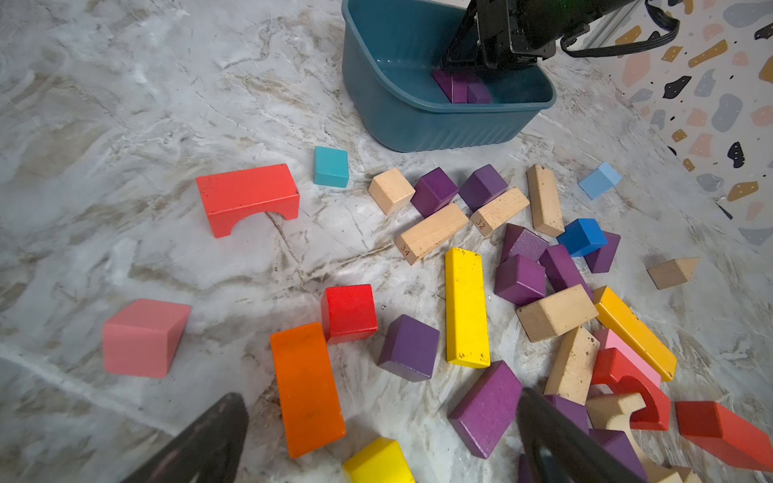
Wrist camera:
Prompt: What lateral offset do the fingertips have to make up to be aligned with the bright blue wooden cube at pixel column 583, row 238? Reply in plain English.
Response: Roughly 8.1 inches right.

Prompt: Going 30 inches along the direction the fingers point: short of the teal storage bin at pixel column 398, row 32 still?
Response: no

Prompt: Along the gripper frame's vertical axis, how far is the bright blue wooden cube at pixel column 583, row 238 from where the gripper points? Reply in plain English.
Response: It's 1.2 inches down in the gripper's frame.

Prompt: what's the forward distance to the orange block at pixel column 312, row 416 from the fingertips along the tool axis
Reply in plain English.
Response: 1.0 inches more.

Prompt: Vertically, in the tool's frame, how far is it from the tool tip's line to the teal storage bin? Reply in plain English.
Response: Move 6.1 inches up.

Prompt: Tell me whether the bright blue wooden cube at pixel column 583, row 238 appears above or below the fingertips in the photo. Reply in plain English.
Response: In the photo, the bright blue wooden cube at pixel column 583, row 238 is above the fingertips.

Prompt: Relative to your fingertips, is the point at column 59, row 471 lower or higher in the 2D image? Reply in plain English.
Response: The point at column 59, row 471 is lower in the 2D image.

